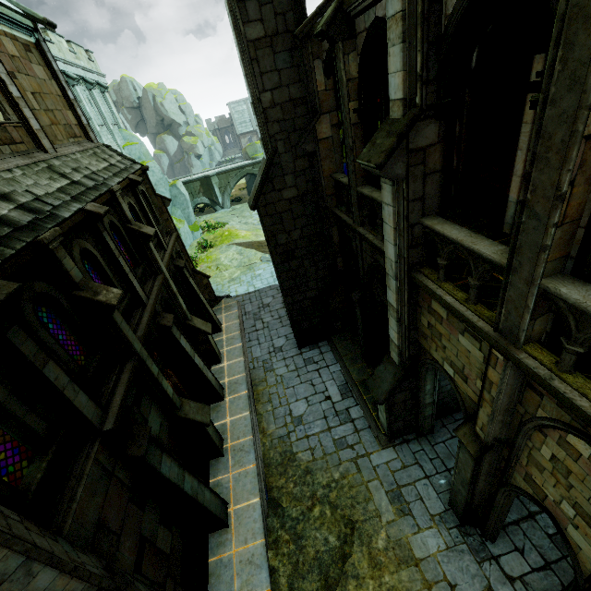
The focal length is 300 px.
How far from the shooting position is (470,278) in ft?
17.5

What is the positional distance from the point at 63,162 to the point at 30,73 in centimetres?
365

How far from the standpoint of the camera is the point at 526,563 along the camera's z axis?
734cm

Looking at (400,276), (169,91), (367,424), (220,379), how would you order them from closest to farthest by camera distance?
(400,276) → (367,424) → (220,379) → (169,91)

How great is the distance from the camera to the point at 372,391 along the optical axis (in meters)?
9.41

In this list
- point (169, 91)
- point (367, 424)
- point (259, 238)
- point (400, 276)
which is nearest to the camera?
point (400, 276)

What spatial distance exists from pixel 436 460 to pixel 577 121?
9.99 meters

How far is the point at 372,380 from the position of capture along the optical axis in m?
9.52

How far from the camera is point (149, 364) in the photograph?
8.52 metres

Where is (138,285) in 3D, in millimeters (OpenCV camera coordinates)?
(-5371, -333, 10141)

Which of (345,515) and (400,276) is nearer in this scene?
(400,276)

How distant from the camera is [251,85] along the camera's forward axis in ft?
30.5

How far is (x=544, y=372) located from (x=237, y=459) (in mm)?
10030

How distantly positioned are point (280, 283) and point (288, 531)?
8.68 metres

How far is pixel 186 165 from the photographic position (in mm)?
62719

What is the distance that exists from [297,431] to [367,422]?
2.69m

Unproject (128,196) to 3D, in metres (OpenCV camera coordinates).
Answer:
(-6.98, -4.15, 12.37)

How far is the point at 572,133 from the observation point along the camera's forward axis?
2.93 metres

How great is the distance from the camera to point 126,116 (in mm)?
61531

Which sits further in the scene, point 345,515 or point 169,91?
point 169,91

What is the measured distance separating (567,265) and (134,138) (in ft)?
105

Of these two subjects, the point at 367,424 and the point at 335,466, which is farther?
the point at 367,424

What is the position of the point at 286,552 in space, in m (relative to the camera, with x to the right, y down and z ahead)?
(-0.25, 7.35, 8.45)
